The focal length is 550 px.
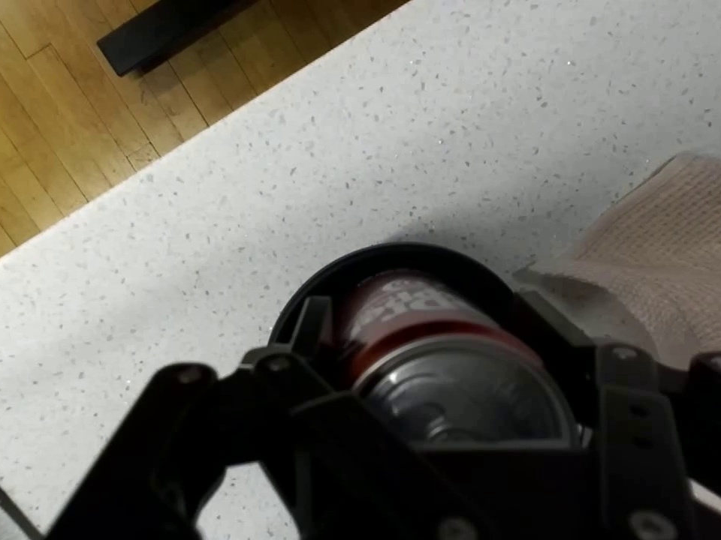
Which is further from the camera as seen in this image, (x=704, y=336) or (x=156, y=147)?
(x=156, y=147)

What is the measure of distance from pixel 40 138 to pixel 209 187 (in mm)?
1080

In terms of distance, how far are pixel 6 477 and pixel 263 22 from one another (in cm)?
108.0

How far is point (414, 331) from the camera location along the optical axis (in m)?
0.137

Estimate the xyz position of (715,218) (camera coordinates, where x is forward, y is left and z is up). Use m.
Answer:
(0.313, -0.190, 0.028)

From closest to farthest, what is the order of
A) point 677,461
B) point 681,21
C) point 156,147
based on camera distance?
point 677,461, point 681,21, point 156,147

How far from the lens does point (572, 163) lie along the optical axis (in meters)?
0.302

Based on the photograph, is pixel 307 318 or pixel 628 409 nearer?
pixel 628 409

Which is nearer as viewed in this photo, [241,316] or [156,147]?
[241,316]

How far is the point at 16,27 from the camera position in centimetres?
107.9

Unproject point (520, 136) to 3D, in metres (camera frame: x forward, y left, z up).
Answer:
(0.295, -0.083, 0.070)

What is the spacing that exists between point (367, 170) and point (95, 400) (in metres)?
0.188

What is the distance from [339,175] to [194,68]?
39.88 inches

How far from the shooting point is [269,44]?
1.168 metres

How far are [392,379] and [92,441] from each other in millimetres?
227

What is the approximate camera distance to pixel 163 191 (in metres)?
0.269

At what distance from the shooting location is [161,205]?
27.0cm

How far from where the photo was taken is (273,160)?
27.5 cm

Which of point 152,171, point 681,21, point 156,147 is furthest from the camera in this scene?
point 156,147

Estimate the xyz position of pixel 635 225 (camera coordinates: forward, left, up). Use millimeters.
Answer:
(309, -147, 24)

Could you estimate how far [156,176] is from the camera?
26.7cm

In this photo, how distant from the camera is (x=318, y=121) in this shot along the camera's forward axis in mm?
275

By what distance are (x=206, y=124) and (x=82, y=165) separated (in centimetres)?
28.5
